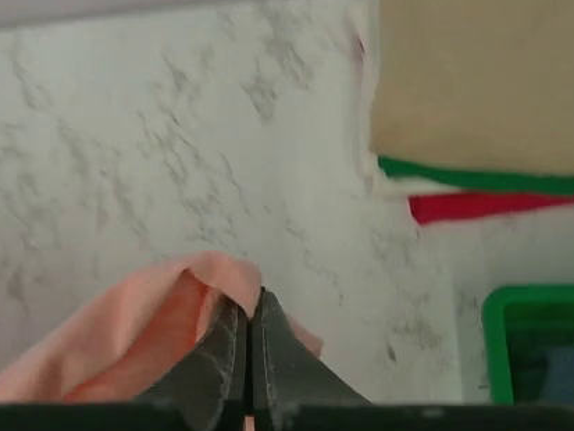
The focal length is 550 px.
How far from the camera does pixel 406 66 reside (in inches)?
13.86

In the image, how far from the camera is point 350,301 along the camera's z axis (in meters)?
0.425

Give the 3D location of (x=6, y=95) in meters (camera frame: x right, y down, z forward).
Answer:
(-0.275, -0.118, 0.519)

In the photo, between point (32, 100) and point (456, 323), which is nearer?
point (456, 323)

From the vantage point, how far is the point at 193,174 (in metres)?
0.473

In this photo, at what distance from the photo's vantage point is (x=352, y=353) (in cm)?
41.1

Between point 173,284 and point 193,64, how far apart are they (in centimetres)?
37.8

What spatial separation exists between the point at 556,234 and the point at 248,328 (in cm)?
38.5

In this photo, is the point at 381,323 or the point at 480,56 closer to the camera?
the point at 480,56

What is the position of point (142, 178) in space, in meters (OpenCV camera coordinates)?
(-0.128, -0.032, 0.476)

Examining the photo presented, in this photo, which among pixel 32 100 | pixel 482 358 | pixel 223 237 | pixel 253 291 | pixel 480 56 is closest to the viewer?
pixel 253 291

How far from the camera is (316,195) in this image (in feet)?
1.501

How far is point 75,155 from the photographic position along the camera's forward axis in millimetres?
490

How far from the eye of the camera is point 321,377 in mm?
88

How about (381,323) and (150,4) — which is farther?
(150,4)

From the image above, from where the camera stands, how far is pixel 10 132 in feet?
1.653

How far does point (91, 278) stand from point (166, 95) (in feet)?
0.597

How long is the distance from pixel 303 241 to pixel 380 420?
0.412 metres

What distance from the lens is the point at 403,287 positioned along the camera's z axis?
426 mm

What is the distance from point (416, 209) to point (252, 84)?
0.188 m

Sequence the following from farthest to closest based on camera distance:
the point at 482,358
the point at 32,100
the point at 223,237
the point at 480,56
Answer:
1. the point at 32,100
2. the point at 223,237
3. the point at 482,358
4. the point at 480,56

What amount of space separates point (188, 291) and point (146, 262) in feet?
0.934

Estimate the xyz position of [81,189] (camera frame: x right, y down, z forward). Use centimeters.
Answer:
(-18.4, -2.3, 47.7)
